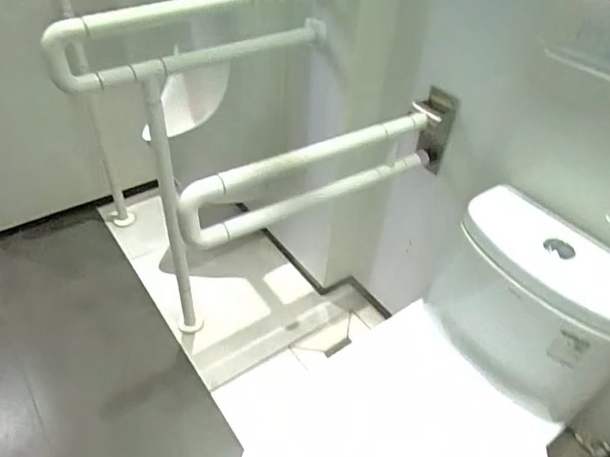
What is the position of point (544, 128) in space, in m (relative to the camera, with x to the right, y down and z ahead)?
(0.471, -0.196, 0.925)

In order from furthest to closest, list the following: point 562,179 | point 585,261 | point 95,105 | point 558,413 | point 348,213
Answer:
1. point 95,105
2. point 348,213
3. point 562,179
4. point 558,413
5. point 585,261

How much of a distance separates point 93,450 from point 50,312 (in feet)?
1.623

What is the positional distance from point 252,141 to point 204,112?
179 millimetres

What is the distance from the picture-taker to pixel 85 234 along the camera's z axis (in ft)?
6.077

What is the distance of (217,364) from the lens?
4.769ft

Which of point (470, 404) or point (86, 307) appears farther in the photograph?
point (86, 307)

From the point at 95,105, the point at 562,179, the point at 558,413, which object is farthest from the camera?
the point at 95,105

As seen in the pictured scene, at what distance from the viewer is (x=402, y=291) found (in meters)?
1.515

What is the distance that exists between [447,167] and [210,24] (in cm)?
63.9

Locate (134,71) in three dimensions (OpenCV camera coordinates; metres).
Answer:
(-0.335, -0.307, 0.923)

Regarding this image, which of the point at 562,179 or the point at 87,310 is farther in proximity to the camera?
the point at 87,310

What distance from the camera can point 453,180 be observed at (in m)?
1.142

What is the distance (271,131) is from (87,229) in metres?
0.982

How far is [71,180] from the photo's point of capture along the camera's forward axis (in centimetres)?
188.3

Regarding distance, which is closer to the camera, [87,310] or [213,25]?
[213,25]

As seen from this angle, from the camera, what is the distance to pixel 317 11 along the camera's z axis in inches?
42.66

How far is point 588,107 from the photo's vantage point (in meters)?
0.853

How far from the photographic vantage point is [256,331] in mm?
1535

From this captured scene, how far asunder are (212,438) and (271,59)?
1.007m

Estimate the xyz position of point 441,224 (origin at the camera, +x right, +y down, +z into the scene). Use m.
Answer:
(0.364, -0.011, 1.257)

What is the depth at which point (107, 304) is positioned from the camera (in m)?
1.618

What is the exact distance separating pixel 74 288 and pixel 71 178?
0.493m
